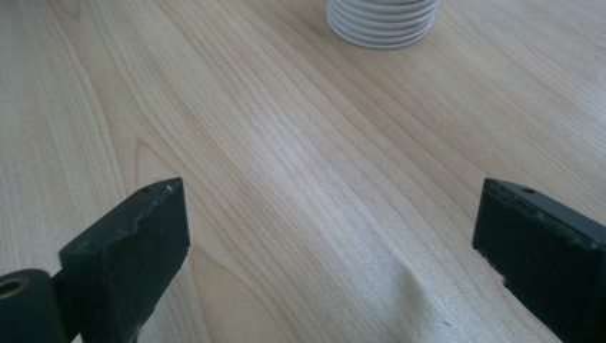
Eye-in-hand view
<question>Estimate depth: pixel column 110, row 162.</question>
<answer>The scene depth at pixel column 110, row 162 is 16.2cm.</answer>
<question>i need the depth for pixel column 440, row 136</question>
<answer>Pixel column 440, row 136 lies at roughly 16.4cm from the camera.</answer>
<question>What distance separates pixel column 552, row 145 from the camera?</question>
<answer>In camera coordinates, pixel column 552, row 145 has a depth of 16.0cm.</answer>
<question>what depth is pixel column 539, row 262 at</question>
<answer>Looking through the camera, pixel column 539, row 262 is about 7.1cm away.</answer>
